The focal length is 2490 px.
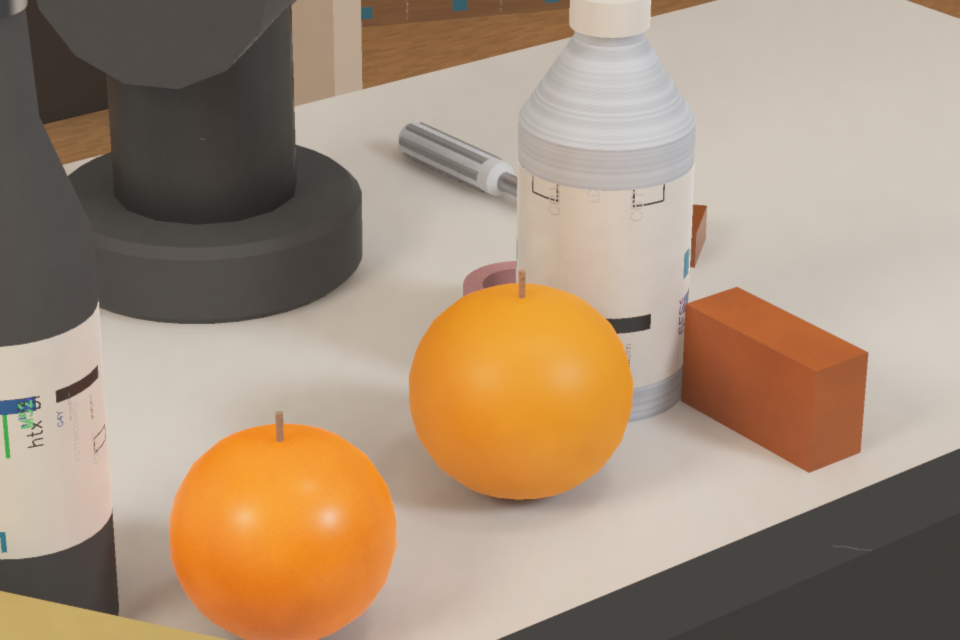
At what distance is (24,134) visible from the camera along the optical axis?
0.752 metres

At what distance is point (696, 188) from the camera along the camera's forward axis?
1.178 meters

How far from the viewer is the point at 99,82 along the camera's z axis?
3.511 meters

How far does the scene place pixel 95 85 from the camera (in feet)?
11.510

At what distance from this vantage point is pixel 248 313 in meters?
1.040

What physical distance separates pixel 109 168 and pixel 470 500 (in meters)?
0.286

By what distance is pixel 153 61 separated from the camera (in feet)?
3.286

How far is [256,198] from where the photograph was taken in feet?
3.457

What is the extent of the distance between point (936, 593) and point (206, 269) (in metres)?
0.539

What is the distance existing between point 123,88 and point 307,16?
1798mm

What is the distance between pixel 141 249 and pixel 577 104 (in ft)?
0.701

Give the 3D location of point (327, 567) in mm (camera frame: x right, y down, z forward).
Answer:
(-48, 78, 787)

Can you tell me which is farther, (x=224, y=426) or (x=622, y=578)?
(x=224, y=426)

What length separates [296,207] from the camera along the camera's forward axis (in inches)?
41.95

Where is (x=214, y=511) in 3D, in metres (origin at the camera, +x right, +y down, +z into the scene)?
(-0.084, 0.061, 0.789)

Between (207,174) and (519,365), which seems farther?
(207,174)

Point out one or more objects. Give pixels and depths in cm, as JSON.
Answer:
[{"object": "bottle", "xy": [612, 190], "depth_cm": 92.0}]

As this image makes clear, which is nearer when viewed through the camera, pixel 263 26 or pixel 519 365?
pixel 519 365
